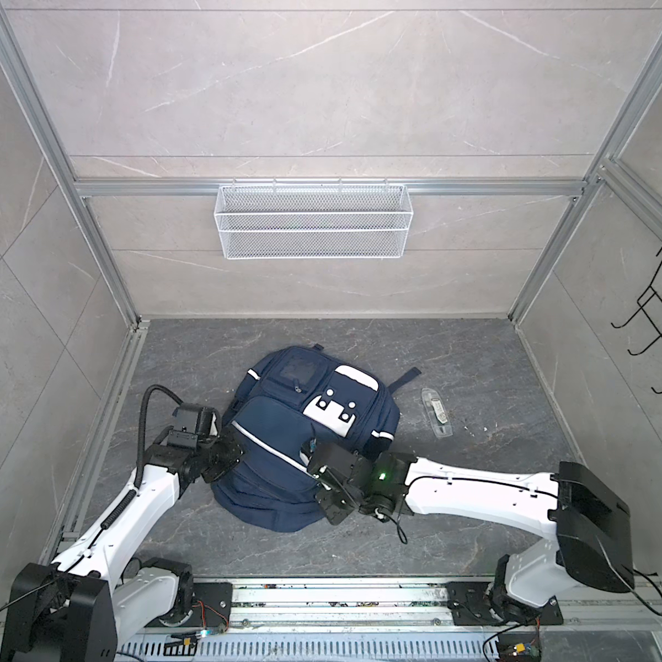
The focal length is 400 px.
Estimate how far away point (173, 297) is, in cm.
121.4
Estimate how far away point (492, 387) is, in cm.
107.4
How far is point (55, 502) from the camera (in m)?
0.91
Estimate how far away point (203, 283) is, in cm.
117.7
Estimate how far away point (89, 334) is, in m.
1.02
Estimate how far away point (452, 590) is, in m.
0.76
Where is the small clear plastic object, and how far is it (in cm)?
(434, 407), 101.1 cm
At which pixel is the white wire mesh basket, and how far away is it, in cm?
(261, 226), 102.3 cm
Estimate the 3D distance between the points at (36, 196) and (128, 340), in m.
0.50
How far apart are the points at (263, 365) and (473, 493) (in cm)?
66.8
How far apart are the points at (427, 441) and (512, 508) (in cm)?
51.2
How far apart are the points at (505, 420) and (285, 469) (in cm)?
57.4
